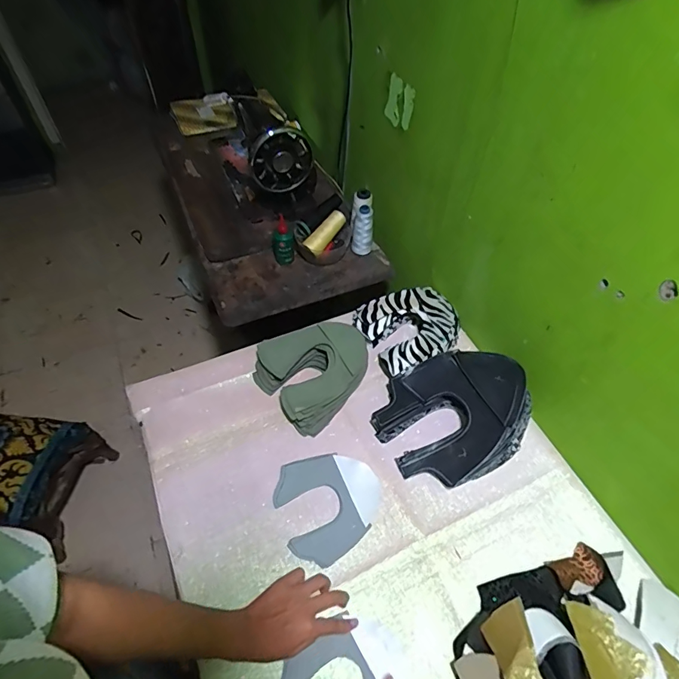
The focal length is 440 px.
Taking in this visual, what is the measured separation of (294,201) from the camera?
3.500 ft

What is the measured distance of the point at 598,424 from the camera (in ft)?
2.066

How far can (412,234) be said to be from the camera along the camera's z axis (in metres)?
0.968

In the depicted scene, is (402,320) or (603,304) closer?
(603,304)

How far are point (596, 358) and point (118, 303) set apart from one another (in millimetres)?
1984

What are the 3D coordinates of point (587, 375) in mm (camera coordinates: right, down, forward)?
(349, 51, 614)

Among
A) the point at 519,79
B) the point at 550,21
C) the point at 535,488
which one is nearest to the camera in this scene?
the point at 550,21

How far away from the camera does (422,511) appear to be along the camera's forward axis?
652 mm

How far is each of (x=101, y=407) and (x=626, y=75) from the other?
1.823 metres

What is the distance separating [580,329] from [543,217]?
16.2cm

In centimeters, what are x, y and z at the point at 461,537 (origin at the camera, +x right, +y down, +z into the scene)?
(17.7, 28.6, 63.2)

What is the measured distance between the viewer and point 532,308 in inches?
26.64

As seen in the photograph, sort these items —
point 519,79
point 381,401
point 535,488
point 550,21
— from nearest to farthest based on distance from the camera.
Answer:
point 550,21 → point 519,79 → point 535,488 → point 381,401

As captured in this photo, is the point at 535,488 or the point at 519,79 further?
the point at 535,488

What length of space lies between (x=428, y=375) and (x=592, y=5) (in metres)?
0.512

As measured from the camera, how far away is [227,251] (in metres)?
0.978

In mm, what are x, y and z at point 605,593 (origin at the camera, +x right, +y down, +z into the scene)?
(353, 338, 580)

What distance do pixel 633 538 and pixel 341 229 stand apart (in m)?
0.769

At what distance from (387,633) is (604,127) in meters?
0.662

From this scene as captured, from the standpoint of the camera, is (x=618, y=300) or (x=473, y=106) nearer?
(x=618, y=300)

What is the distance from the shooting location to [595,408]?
0.625m

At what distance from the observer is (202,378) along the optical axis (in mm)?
777

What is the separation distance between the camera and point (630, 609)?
575mm
